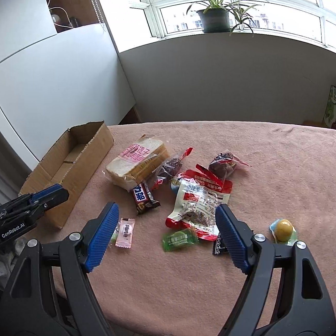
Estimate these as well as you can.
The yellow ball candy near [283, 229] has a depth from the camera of 148 millimeters.
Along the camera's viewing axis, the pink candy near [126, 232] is 215 millimeters out.
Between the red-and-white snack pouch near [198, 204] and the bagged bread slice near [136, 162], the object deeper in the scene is the bagged bread slice.
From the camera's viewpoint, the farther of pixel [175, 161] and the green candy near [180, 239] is pixel [175, 161].
